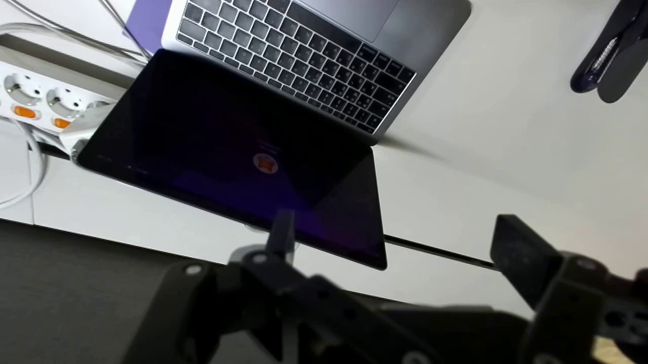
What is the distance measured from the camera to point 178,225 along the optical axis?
0.625 metres

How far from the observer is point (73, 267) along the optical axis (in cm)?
60.6

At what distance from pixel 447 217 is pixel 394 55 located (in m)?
0.317

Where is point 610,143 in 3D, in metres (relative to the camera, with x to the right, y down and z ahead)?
(0.441, -0.063, 0.577)

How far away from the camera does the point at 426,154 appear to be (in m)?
0.566

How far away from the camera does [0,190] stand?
1.849 feet

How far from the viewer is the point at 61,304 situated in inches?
22.25

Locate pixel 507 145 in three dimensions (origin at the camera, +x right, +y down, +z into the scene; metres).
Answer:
(0.275, -0.059, 0.565)

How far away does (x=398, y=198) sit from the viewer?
2.025ft

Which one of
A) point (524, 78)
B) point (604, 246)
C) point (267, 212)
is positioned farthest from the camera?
point (604, 246)

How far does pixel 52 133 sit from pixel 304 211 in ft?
1.228

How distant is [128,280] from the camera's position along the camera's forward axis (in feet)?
2.070

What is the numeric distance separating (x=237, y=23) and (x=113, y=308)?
481mm

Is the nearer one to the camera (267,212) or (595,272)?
(595,272)

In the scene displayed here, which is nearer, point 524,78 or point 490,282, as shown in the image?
point 524,78

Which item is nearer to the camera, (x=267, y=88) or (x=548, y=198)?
(x=267, y=88)

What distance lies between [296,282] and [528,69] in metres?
0.514

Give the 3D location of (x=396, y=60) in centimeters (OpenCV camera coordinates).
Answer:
(8.7, -15.4, 46.3)

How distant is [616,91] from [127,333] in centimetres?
79.0

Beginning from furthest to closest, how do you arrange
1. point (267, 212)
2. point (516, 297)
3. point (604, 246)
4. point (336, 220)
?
point (516, 297)
point (604, 246)
point (336, 220)
point (267, 212)

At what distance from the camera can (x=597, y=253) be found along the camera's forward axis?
74.5 centimetres

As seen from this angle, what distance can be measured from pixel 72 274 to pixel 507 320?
0.689 m

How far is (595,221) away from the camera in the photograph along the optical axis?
2.251ft
